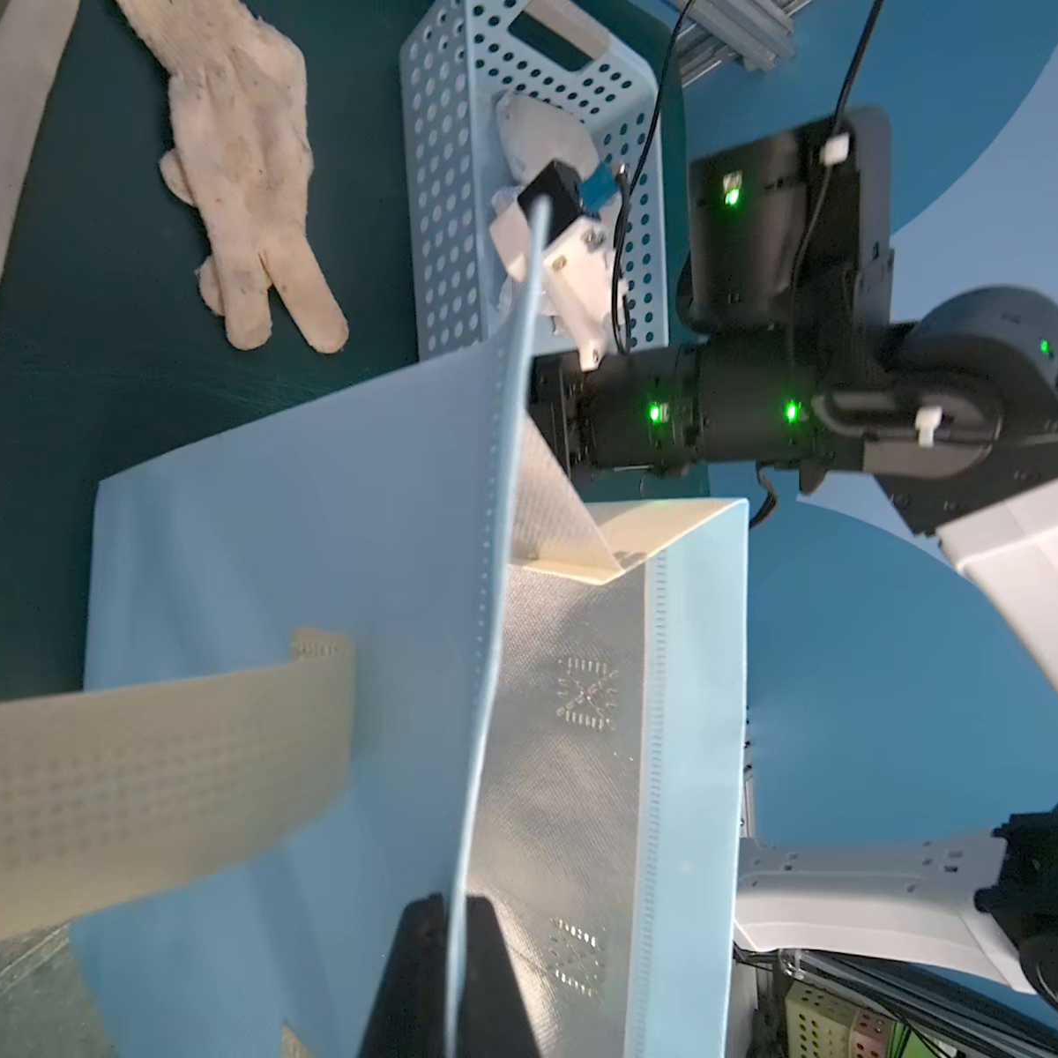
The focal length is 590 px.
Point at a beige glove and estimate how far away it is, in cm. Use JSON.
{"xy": [238, 167], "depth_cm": 33.8}
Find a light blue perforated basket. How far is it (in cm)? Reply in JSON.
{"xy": [467, 60], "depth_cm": 37.2}
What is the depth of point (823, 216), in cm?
21.9
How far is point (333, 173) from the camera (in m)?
0.386
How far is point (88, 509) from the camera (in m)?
0.308
